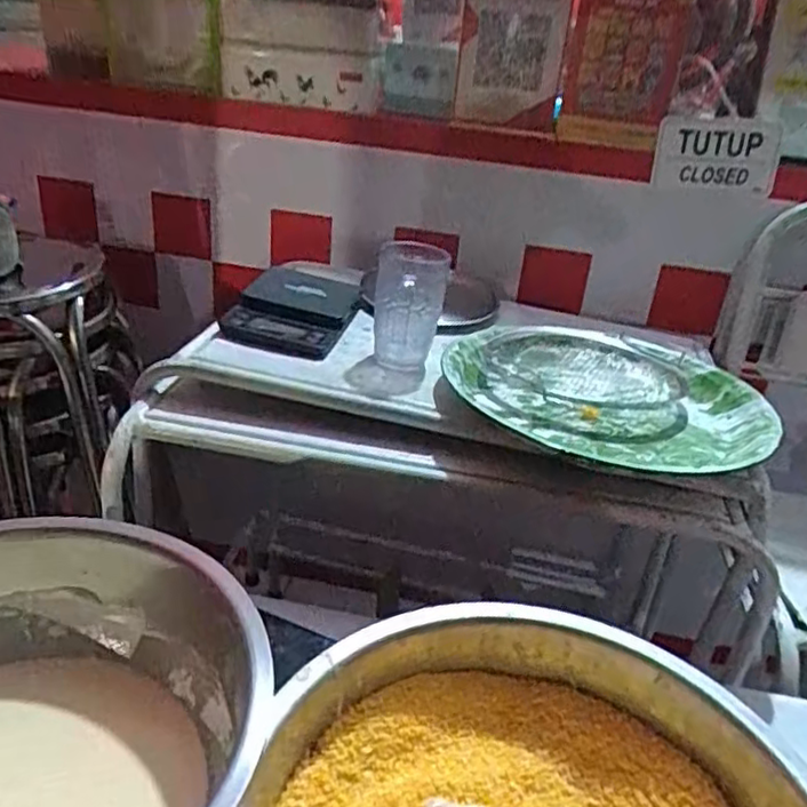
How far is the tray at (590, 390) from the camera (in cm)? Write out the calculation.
Edges: (442, 356), (782, 439)
Actual size ≈ 37.7 cm
Apparent size = √((782 − 442)² + (439 − 356)²) = 350 px
Focal length ≈ 720 px
Distance = focal length × actual size / apparent size = 720 × 37.7 / 350 = 77.6 cm
